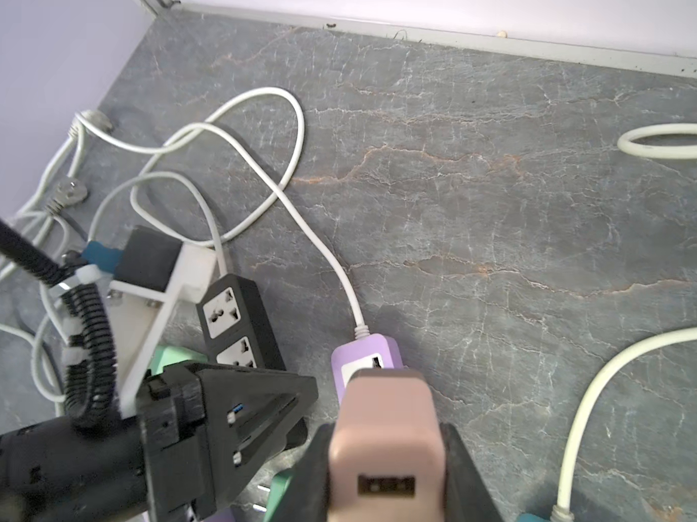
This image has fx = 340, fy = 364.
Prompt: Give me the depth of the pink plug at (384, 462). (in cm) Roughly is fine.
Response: 7 cm

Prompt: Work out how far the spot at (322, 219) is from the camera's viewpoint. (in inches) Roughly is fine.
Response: 14 in

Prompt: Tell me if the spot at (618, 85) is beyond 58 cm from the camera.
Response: no

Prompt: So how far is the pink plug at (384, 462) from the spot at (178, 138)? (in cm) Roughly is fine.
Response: 50 cm

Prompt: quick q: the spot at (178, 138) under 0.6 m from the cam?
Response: yes

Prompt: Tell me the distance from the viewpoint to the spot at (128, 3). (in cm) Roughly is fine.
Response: 61 cm

